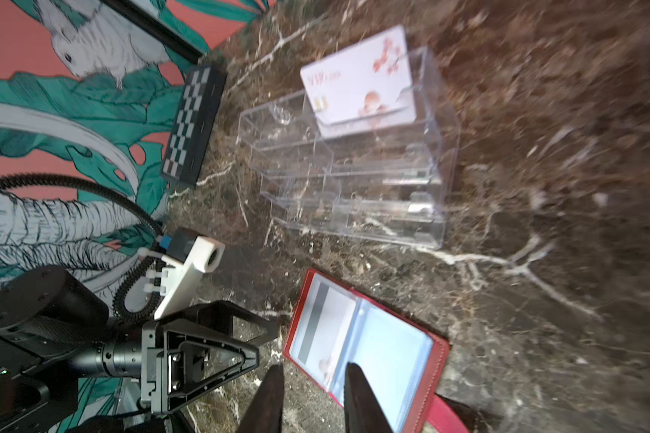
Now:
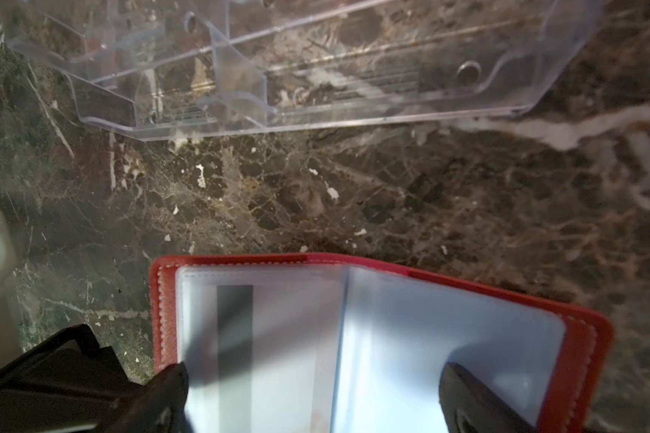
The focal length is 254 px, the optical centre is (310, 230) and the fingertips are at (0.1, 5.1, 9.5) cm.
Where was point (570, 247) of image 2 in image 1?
[453, 301]
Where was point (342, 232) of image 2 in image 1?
[370, 283]
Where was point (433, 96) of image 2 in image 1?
[408, 237]
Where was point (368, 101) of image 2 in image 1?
[386, 233]
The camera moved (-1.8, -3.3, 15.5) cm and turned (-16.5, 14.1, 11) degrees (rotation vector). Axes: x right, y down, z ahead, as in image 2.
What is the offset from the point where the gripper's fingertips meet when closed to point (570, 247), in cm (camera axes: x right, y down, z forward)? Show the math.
Match in image 1: (453, 301)
Lens distortion: small
Without the rotation = (453, 301) rotated by (16.5, -14.1, -11) degrees = (380, 204)
Disparity in x = 380 − 570 = -190 px
Pixels from centre = 380 − 310 = 70 px
Depth = (focal length × move right − pixels from centre × move ahead) ÷ disparity = (254 × (-1.8) − 70 × 15.5) ÷ (-190) = (-457.2 − 1085) ÷ (-190) = -1542.2 ÷ (-190) = 8.1 cm
Right of the camera = (x − centre x) × depth ÷ focal length = (570 − 310) × 8.1 ÷ 254 = 8.3 cm
Down from the camera = (y − centre y) × depth ÷ focal length = (247 − 230) × 8.1 ÷ 254 = 0.5 cm
Offset = (right, down, depth) − fingertips = (8.3, 0.5, 8.1) − (0.1, 5.1, 9.5) = (8.2, -4.6, -1.4) cm
Would the fingertips close on that exact spot? no
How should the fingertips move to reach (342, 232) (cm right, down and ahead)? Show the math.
Match in image 1: (370, 283)
Lens distortion: small, but non-square pixels can throw off triangulation
Depth ≈ 11.2 cm
Right of the camera = (x − centre x) × depth ÷ focal length = (342 − 310) × 11.2 ÷ 254 = 1.4 cm
Down from the camera = (y − centre y) × depth ÷ focal length = (232 − 230) × 11.2 ÷ 254 = 0.1 cm
Offset = (right, down, depth) − fingertips = (1.4, 0.1, 11.2) − (0.1, 5.1, 9.5) = (1.3, -5.0, 1.7) cm
Would the fingertips close on that exact spot? no
